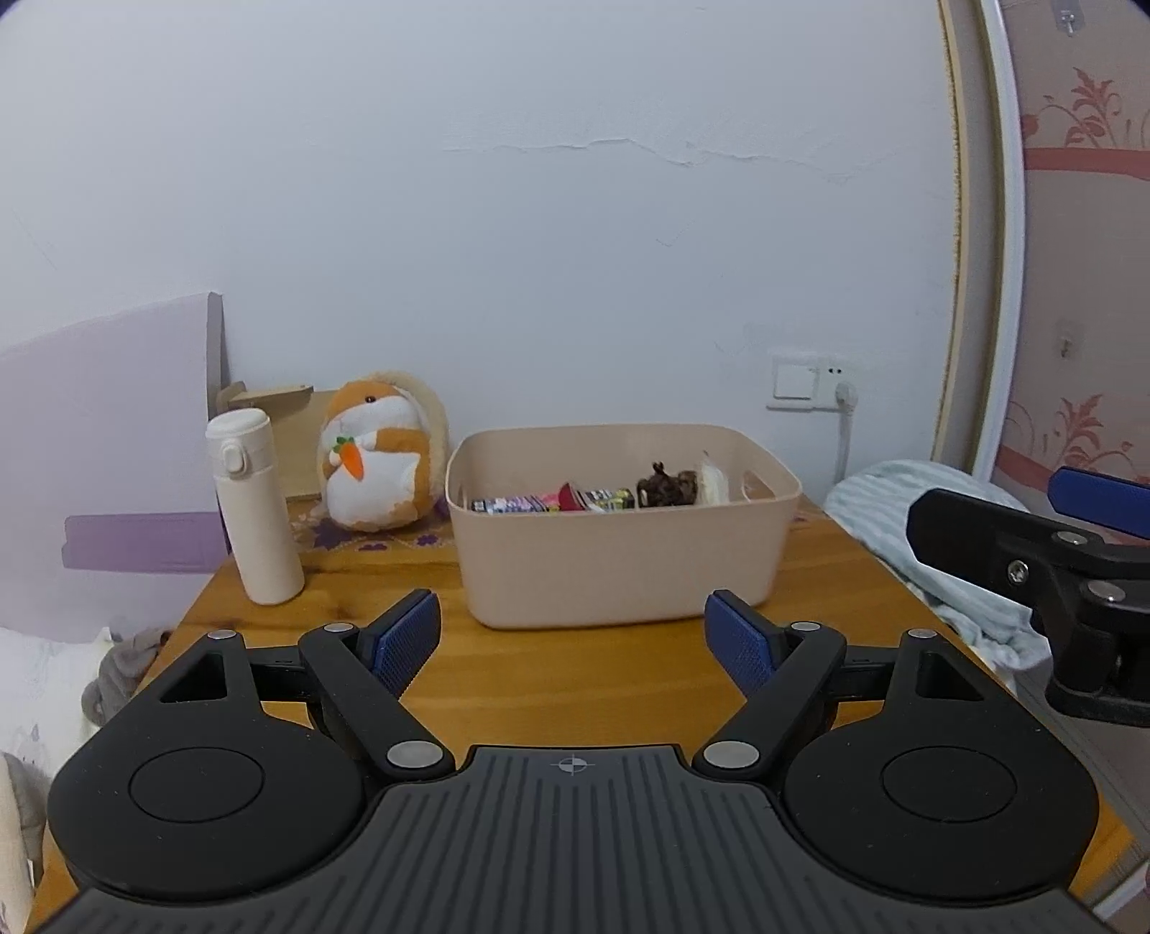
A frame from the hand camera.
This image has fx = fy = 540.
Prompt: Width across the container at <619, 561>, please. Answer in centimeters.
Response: 27.1 centimeters

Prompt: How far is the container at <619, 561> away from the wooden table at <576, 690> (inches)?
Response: 4.1 inches

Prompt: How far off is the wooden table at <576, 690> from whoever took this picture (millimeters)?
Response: 373 millimeters

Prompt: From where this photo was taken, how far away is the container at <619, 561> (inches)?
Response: 15.9 inches

